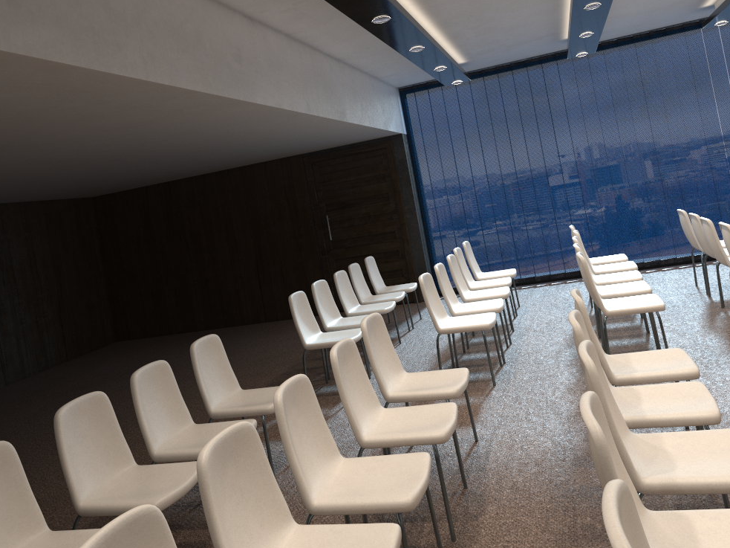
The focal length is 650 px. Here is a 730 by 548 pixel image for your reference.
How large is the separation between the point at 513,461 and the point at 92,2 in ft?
11.0

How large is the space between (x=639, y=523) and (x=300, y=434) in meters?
1.62

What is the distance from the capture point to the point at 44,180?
7.28 metres

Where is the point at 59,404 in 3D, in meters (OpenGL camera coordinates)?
(-3.33, -1.40, -7.39)

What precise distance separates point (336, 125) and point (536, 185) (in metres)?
3.46

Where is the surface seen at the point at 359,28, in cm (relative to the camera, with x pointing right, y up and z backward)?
(-5, 223, -569)

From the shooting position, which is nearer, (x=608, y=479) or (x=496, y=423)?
(x=608, y=479)

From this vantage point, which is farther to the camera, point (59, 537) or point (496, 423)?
point (496, 423)

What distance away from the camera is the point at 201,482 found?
2179mm

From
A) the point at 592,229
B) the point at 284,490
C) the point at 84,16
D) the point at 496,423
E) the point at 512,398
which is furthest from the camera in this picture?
the point at 592,229

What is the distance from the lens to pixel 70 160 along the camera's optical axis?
19.8 feet

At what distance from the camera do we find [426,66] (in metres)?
6.88

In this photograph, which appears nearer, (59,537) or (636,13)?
(59,537)

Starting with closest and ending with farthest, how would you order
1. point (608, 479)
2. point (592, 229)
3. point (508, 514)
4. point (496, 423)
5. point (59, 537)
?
1. point (608, 479)
2. point (59, 537)
3. point (508, 514)
4. point (496, 423)
5. point (592, 229)

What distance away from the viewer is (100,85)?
340 centimetres

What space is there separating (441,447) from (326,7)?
10.9 feet

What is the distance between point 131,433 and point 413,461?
3.65 metres

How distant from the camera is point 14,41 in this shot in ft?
8.55

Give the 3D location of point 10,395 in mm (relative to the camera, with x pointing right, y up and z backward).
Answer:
(-4376, -1476, -8328)

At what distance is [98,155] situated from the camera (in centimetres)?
607

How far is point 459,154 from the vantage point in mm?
9304

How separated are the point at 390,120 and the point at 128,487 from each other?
6446 mm

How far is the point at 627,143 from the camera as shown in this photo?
8645 mm
